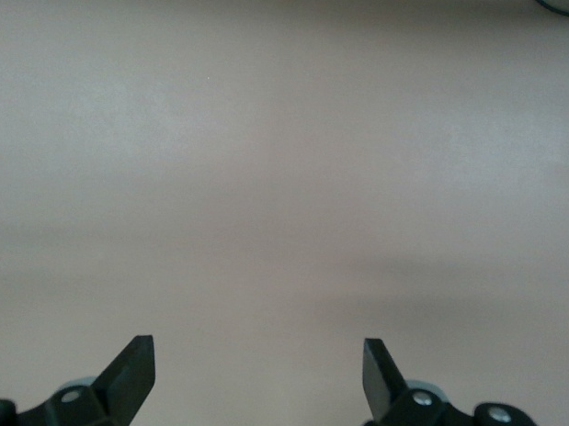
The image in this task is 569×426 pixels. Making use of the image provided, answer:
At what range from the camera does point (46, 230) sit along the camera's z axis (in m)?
0.593

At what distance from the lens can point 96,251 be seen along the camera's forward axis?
0.598m

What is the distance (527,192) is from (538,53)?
0.737ft

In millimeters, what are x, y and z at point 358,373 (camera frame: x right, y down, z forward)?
(133, 287, 630)

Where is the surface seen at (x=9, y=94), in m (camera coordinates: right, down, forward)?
(-0.440, -0.191, 0.567)

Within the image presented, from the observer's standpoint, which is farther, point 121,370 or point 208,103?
point 208,103

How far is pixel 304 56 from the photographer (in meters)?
0.566

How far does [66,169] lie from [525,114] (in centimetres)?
76.2

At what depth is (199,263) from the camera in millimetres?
603

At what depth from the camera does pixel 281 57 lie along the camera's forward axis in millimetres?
566

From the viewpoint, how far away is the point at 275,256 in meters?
0.603

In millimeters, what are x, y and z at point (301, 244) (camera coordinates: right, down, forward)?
(29, 54, 602)

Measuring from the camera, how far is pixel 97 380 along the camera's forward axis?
0.114m

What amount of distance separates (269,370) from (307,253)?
221 millimetres

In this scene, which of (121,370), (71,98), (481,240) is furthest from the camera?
(481,240)

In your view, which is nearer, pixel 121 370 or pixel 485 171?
pixel 121 370

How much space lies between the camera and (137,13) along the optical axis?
555 mm

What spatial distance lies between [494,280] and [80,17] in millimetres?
808

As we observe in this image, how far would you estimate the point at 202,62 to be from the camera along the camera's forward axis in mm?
565

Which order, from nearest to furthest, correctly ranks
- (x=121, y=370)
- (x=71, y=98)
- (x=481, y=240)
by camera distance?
(x=121, y=370)
(x=71, y=98)
(x=481, y=240)

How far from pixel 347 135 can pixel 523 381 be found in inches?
21.56

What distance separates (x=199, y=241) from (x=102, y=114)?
258 mm
